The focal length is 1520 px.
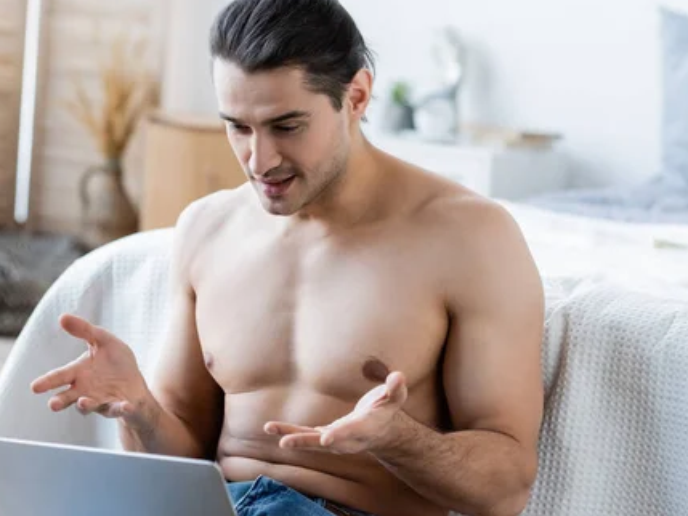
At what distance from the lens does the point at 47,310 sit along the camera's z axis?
2184mm

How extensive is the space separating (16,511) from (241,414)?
12.6 inches

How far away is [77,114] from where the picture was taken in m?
4.81

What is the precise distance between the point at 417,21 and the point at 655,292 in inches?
99.0

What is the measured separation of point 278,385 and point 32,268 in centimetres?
267

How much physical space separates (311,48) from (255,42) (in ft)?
0.19

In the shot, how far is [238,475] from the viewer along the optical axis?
1.65 m

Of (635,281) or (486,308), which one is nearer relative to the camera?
(486,308)

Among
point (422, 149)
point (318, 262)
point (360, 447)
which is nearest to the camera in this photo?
point (360, 447)

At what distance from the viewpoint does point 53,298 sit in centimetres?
219

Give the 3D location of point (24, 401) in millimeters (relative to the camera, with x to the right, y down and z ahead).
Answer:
(-454, 204, 2166)

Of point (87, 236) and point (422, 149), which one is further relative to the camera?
point (87, 236)

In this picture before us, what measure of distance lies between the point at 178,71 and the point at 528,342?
3.30 meters

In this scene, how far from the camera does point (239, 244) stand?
175 cm

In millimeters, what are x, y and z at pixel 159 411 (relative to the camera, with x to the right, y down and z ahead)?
(-198, 164, 1633)

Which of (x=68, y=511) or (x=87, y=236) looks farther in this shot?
(x=87, y=236)

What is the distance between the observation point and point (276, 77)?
1.54 metres

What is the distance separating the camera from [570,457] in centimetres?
169

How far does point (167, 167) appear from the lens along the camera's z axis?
13.8 ft

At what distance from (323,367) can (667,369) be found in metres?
0.38

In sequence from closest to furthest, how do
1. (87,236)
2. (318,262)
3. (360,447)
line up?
(360,447), (318,262), (87,236)

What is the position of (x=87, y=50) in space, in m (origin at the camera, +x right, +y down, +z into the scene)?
(-0.81, -0.66, 4.82)

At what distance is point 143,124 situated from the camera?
4857 millimetres
